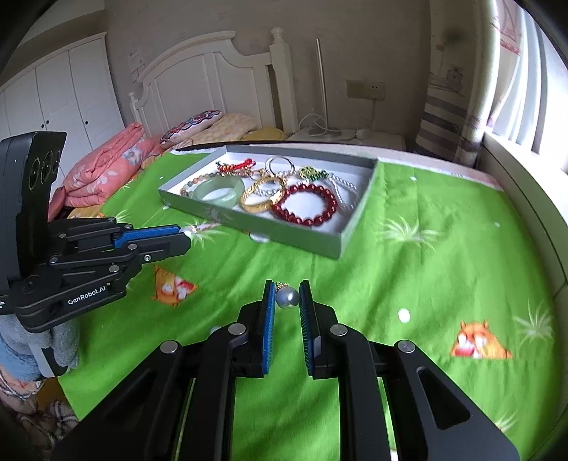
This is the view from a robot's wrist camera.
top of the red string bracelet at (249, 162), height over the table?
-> 25 mm.
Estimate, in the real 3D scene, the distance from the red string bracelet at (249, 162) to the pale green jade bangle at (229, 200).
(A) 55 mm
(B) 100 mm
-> (B) 100 mm
